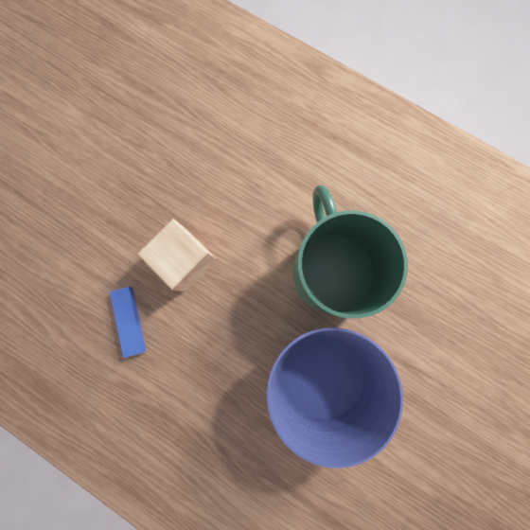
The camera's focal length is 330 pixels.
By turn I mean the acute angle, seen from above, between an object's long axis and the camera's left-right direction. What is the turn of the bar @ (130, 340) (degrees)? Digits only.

75

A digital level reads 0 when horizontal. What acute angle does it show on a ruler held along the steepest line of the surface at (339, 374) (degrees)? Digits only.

0

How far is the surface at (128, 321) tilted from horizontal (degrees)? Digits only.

0

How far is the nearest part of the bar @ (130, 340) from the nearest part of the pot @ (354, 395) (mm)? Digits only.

140

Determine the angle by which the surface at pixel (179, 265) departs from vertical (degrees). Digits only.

90

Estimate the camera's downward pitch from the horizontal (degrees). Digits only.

83

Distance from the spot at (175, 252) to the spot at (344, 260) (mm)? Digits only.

172

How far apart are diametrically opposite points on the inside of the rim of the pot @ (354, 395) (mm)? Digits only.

105

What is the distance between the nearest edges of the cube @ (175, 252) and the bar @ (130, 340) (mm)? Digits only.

37

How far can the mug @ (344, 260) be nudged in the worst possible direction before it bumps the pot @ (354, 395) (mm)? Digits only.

9

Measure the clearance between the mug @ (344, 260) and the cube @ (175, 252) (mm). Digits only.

83

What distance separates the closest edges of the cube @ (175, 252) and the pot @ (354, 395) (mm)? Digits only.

112

